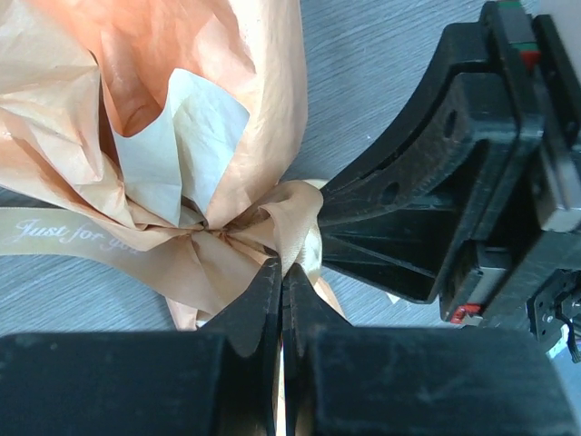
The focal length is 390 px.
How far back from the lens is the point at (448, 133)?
Its depth is about 10.9 cm.
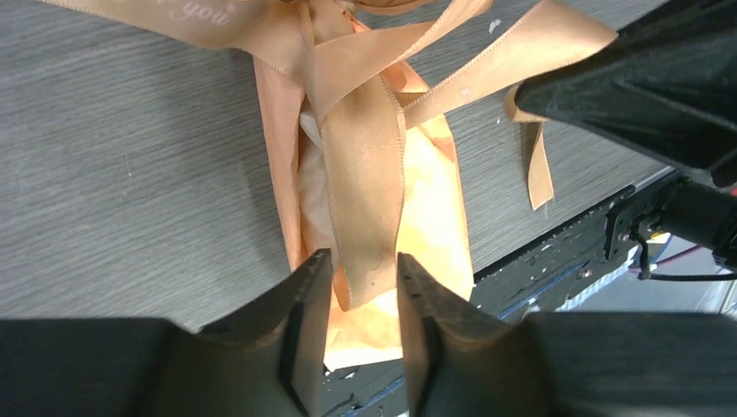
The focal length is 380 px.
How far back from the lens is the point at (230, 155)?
Its depth is about 18.6 cm.
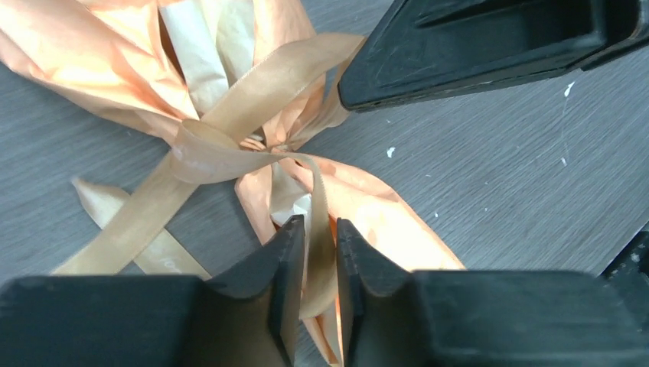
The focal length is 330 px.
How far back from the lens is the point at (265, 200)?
Its depth is about 17.7 cm.
